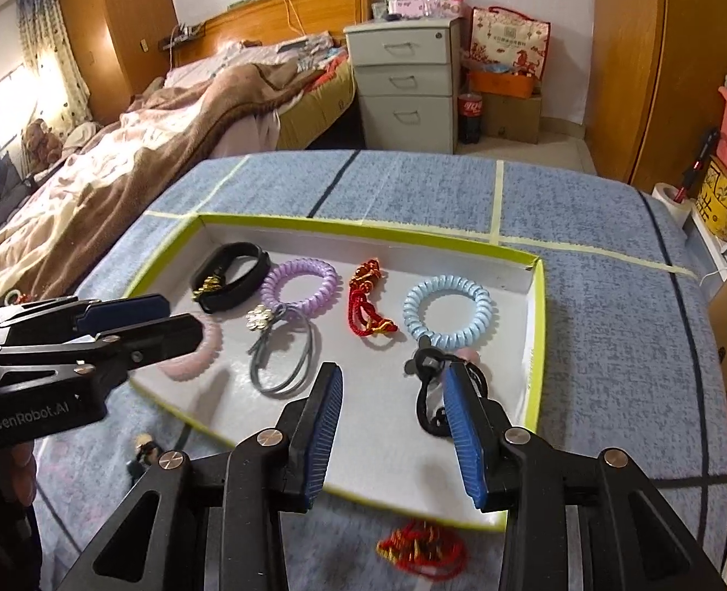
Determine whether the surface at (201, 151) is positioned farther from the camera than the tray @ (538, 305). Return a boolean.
true
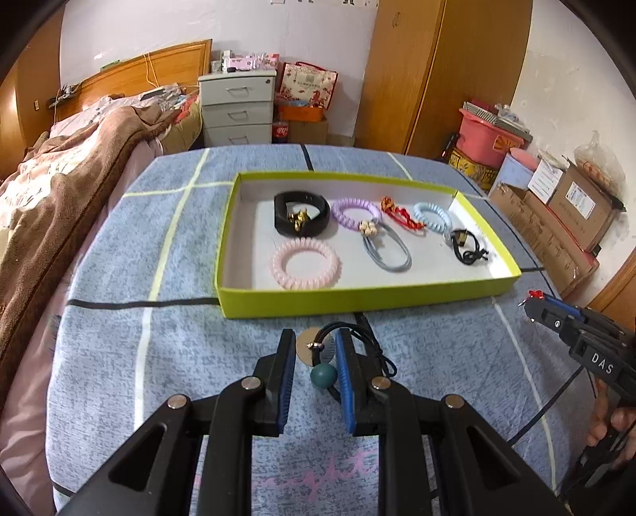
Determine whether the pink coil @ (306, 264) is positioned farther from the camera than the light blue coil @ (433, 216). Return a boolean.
false
